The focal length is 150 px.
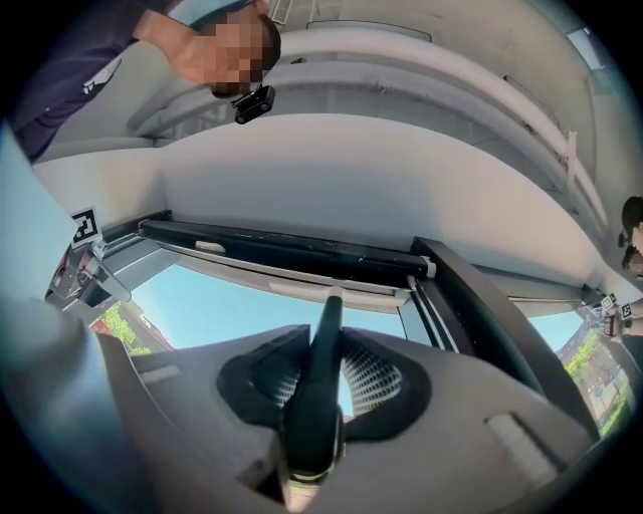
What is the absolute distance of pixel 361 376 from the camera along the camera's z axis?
0.080 m

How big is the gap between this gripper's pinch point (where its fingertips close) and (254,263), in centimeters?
17.4

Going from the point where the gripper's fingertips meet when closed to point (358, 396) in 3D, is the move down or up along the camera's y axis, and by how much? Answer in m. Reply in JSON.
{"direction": "down", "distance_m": 0.046}

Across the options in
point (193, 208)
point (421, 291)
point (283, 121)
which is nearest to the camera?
point (421, 291)

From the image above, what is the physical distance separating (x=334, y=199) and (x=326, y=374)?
12.10 inches

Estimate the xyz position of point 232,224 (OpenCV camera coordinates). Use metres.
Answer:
(-0.256, -0.089, 0.381)

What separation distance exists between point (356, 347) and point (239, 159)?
1.415ft

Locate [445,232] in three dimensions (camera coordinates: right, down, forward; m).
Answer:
(0.282, -0.056, 0.298)

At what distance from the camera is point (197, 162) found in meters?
0.319

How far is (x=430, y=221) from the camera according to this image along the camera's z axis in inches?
11.65

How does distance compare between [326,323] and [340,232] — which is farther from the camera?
[340,232]

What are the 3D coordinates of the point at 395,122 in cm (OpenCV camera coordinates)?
(14.0, -26.4, 22.7)

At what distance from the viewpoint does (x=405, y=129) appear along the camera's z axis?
0.228m

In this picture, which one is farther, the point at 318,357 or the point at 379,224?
the point at 379,224

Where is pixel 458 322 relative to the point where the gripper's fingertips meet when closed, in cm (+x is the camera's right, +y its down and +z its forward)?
(16.6, 2.6, 3.0)

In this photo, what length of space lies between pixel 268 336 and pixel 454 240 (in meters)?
0.420

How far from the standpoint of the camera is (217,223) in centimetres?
38.9

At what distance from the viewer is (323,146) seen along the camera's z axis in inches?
10.69

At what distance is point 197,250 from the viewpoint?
0.245 m

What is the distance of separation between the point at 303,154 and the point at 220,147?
23.3 cm

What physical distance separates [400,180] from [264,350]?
0.346 m

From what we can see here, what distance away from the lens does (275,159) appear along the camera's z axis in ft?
0.971

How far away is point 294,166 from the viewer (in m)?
0.297

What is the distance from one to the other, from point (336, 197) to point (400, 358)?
1.012 ft

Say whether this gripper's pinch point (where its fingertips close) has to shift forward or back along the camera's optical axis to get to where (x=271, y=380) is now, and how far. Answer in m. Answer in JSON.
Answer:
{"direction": "back", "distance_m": 0.044}

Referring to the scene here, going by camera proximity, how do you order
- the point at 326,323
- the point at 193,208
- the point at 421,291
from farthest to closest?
the point at 193,208 > the point at 421,291 > the point at 326,323

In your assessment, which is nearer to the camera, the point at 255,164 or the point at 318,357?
the point at 318,357
